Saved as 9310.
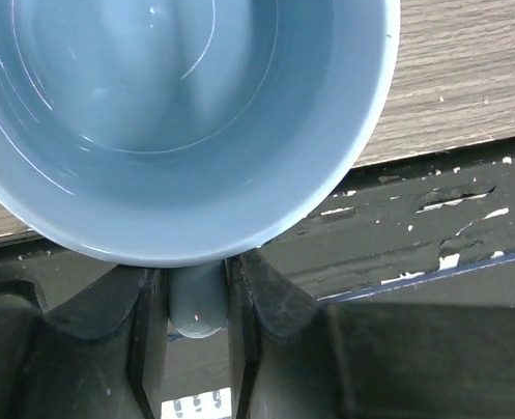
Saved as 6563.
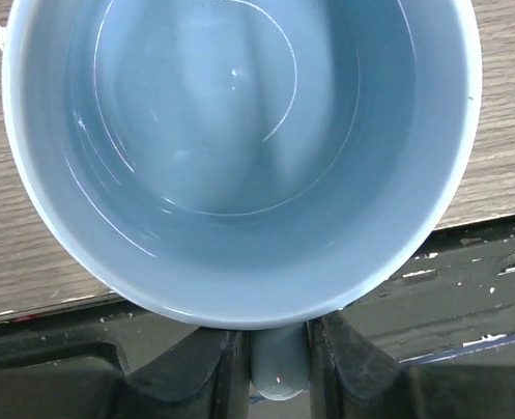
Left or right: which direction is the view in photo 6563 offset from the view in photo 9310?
left
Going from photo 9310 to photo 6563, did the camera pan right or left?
left
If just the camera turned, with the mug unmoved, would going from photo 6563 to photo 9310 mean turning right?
yes
